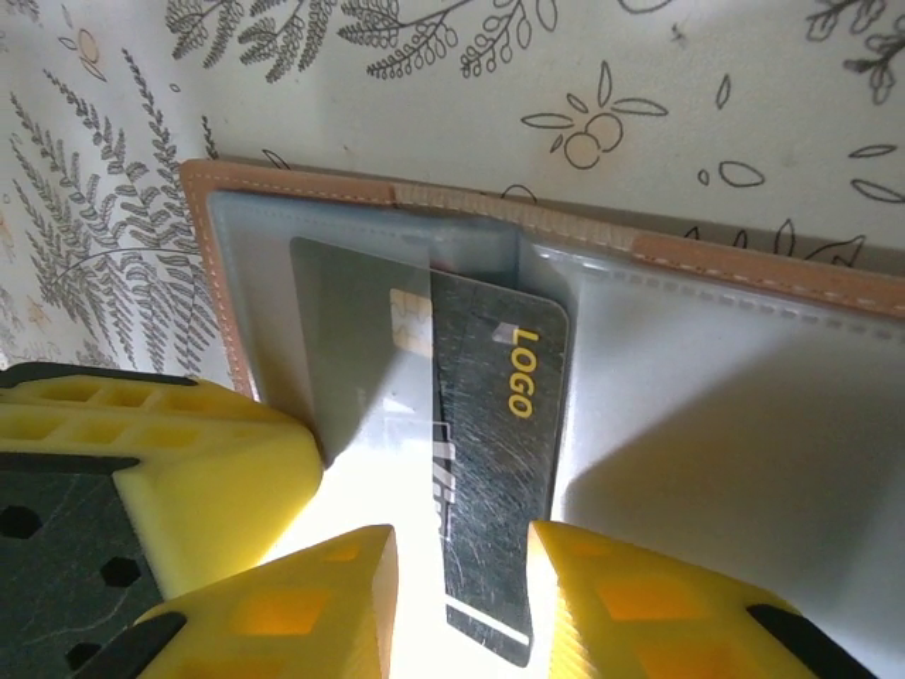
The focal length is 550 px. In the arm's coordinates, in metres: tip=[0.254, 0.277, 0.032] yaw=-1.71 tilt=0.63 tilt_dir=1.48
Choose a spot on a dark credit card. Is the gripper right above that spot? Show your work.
Dark credit card: at (495, 426)
Spot straight below the gripper: (505, 501)
Gap right in the picture ≈ -0.002 m
Gap up in the picture ≈ 0.016 m
Picture right, in the arm's axes = (cos(yaw), sin(yaw)) = (cos(-1.71), sin(-1.71)) = (-0.139, -0.990)
Picture up, in the arm's axes = (-sin(yaw), cos(yaw)) = (0.990, -0.139)
Move = gap right * picture right + gap up * picture up = -0.002 * (-0.139, -0.990) + 0.016 * (0.990, -0.139) = (0.016, 0.000) m
Target = tip + move = (0.254, 0.277) + (0.016, 0.000) = (0.270, 0.277) m
Distance to move = sqrt(0.016^2 + 0.000^2) = 0.016 m
Lined up (within 0.02 m)? 0.016 < 0.02, so yes
